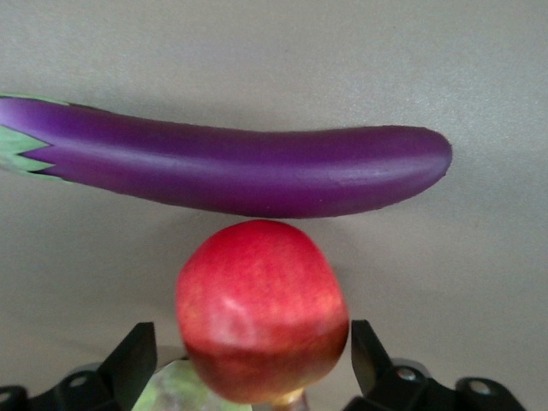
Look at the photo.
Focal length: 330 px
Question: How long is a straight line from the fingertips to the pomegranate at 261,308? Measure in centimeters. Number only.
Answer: 4.5

